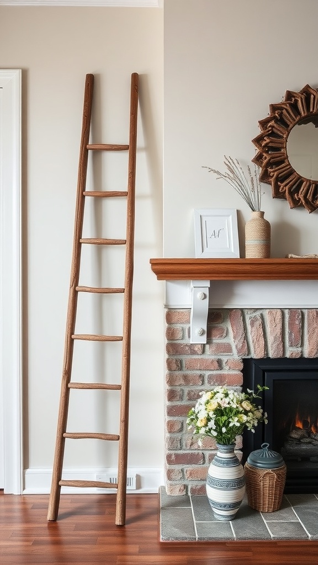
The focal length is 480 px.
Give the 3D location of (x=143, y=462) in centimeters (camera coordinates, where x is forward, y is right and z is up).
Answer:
(267, -9, -99)

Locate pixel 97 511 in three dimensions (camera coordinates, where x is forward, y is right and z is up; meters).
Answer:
(2.42, -0.31, -1.15)

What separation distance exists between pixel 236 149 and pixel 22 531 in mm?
2090

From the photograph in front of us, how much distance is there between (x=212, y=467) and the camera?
88.7 inches

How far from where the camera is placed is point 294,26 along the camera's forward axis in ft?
7.92

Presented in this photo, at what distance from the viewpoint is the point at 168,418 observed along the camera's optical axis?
7.88ft

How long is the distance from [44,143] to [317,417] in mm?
2078

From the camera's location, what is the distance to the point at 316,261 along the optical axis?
221 centimetres

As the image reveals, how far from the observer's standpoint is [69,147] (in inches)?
104

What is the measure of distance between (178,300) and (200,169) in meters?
0.66

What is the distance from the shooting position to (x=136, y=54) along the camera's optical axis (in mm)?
2619

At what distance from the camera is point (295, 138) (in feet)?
7.87

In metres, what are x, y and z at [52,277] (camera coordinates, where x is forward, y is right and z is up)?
(2.65, -0.58, 0.03)

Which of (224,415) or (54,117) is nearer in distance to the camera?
(224,415)

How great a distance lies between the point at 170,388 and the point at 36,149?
57.5 inches

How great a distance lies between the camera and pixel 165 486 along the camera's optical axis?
2471 mm

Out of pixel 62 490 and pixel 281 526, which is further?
pixel 62 490

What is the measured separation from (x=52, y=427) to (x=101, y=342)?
541 millimetres

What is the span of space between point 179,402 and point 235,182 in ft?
3.72

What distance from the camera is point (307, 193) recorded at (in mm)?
2389
